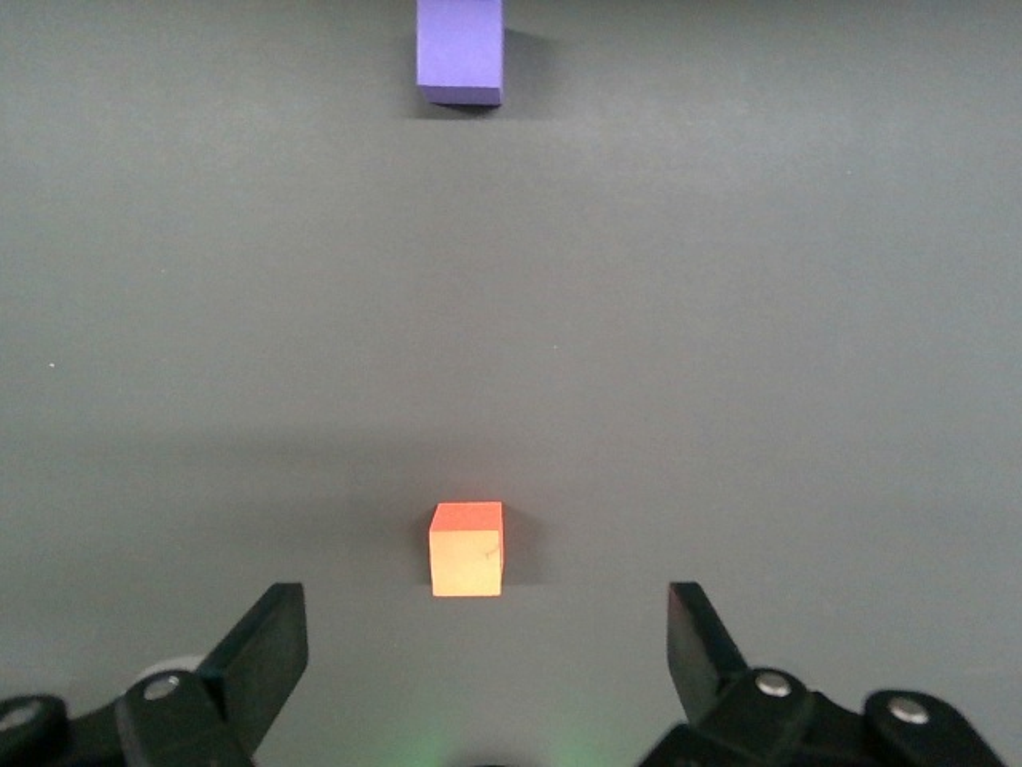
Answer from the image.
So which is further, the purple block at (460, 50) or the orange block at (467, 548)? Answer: The orange block.
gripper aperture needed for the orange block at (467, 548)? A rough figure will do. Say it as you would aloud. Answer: Six centimetres.
